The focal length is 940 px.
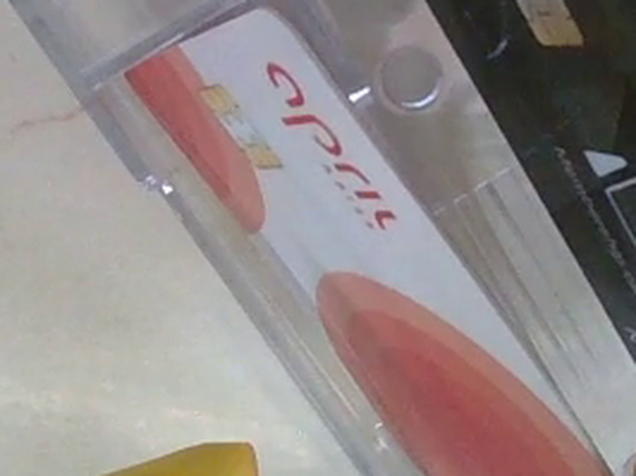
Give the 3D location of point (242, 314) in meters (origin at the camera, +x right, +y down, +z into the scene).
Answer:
(-0.010, 0.011, 0.139)

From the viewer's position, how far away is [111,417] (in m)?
0.143

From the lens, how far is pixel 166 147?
0.131 meters

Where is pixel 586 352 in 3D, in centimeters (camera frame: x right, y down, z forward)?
(4.2, 1.8, 14.3)

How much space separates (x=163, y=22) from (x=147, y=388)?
0.173ft

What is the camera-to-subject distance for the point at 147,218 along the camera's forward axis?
13.4 cm

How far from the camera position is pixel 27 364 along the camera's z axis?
0.459 feet

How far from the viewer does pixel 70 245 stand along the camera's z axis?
135 mm

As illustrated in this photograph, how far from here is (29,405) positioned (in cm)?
14.2

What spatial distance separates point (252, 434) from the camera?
0.145m

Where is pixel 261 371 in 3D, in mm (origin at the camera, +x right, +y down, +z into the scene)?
(-8, 19, 142)

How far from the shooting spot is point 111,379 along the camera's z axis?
0.141m

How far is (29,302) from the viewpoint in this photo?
0.137 meters
